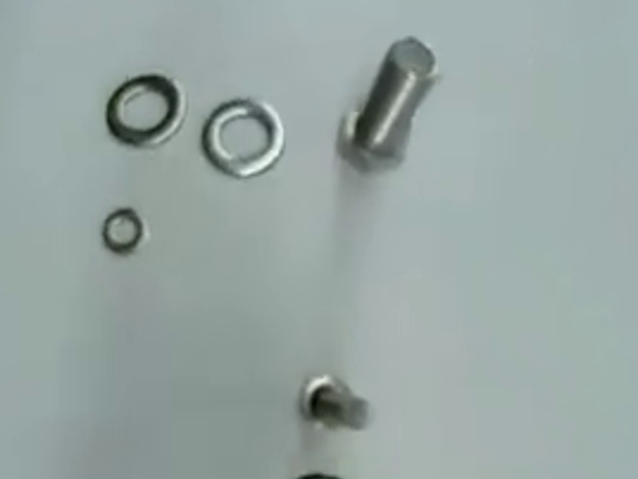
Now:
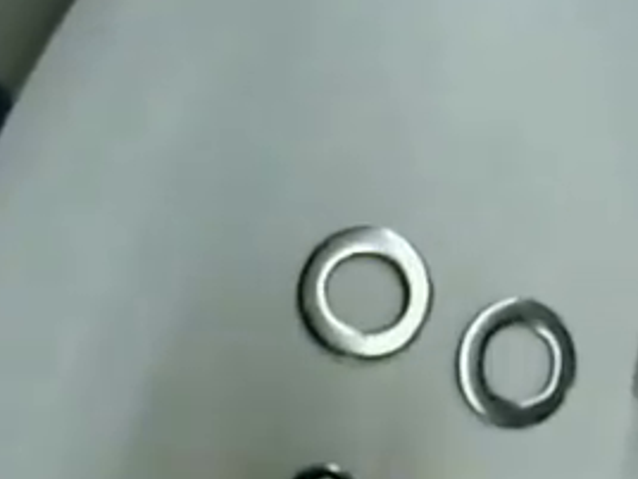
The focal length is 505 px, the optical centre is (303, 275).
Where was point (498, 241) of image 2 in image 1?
[227, 74]
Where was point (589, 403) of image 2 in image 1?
[300, 158]
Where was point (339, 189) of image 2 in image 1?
[130, 61]
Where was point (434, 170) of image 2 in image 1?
[187, 42]
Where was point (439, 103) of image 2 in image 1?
[192, 6]
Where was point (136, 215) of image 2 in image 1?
[16, 97]
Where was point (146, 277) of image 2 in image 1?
[22, 129]
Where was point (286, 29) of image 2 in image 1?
out of view
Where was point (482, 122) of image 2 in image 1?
[219, 12]
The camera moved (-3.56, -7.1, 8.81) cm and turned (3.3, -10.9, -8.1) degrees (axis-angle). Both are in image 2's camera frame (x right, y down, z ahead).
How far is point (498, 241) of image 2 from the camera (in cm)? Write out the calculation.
In image 1: (227, 74)
Lens distortion: too large to triangulate
Estimated depth ≈ 13.5 cm
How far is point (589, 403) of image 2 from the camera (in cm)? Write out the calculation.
In image 1: (300, 158)
Lens distortion: too large to triangulate
Estimated depth ≈ 12.3 cm
